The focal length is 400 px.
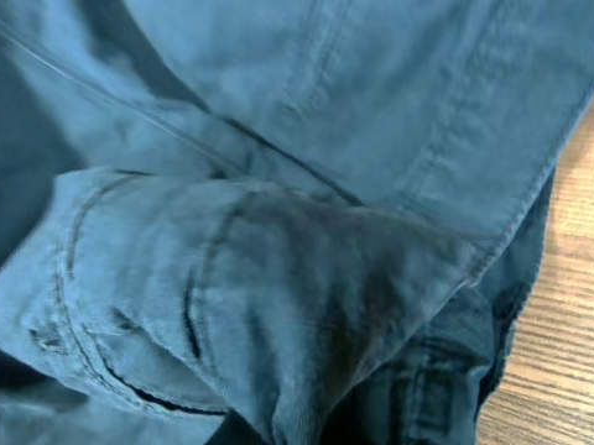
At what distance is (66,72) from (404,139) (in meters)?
0.19

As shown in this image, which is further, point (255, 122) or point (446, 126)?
point (255, 122)

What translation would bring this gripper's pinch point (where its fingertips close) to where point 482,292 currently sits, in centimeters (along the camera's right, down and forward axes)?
(6.7, -0.9, 5.0)

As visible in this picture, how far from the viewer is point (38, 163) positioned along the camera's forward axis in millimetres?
240

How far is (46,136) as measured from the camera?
0.24 m

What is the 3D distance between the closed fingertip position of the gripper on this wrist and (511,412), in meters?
0.10

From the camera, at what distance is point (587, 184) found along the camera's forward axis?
0.442ft

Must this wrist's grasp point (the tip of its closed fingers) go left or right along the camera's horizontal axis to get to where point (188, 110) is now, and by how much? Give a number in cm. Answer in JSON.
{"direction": "left", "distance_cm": 5.5}

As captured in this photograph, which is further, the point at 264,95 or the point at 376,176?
the point at 264,95

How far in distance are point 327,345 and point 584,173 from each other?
0.11 meters

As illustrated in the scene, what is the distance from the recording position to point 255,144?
0.621ft

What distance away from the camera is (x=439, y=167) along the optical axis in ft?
0.50

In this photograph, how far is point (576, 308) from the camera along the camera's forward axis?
0.14 m

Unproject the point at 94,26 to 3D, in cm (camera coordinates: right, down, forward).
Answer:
(-11.0, -10.7, 21.7)

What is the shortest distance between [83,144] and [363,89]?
0.16 meters

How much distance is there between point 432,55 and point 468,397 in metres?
0.13

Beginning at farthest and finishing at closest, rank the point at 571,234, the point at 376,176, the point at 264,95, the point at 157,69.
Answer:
1. the point at 157,69
2. the point at 264,95
3. the point at 376,176
4. the point at 571,234

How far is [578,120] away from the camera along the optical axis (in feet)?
0.44

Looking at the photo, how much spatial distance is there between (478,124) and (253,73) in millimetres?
102

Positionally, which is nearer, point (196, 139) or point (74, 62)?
point (196, 139)

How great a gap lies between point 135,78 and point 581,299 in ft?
0.73

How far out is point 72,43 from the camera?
0.22m

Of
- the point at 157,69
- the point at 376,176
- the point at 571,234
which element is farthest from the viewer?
the point at 157,69

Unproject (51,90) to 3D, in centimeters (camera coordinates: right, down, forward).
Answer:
(-14.3, -7.7, 23.2)

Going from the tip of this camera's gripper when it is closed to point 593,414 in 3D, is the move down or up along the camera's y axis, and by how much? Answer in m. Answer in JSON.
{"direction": "down", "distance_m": 0.029}

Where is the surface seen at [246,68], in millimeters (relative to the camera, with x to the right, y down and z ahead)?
(-24, -72, 188)

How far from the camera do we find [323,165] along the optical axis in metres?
0.17
